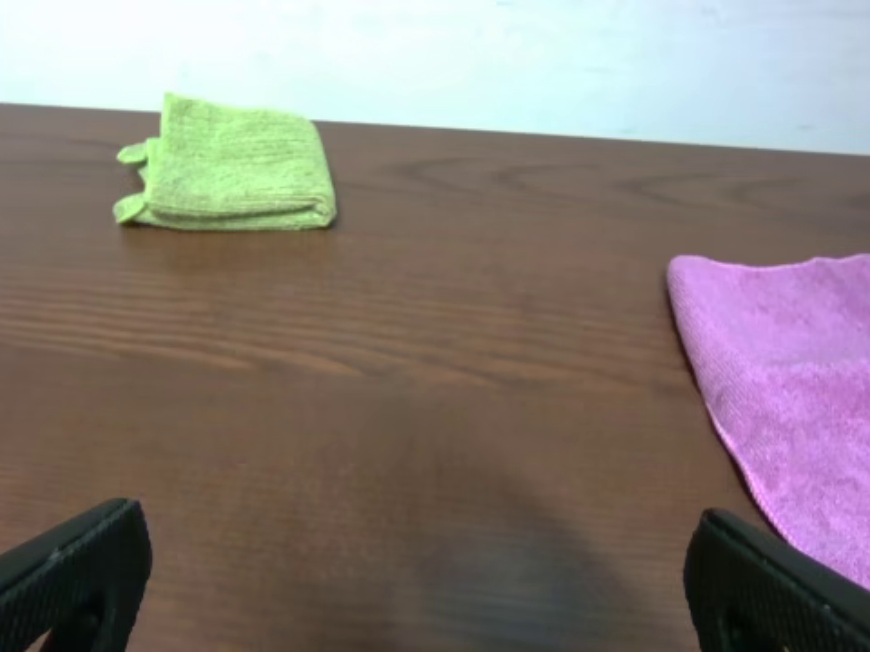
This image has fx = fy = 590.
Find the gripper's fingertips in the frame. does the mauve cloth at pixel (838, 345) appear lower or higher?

The mauve cloth at pixel (838, 345) is higher in the frame.

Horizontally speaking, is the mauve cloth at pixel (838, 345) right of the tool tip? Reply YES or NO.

YES

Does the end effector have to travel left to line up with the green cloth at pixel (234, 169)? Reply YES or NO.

YES

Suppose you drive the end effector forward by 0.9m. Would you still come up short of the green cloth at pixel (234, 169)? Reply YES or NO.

NO

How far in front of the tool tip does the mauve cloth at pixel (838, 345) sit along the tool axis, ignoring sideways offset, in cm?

That'd be 24.2cm.

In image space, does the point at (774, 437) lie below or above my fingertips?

In the frame, the point at (774, 437) is above the fingertips.

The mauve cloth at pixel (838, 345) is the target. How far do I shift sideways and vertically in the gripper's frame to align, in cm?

Go 25.7cm right and 9.2cm down.

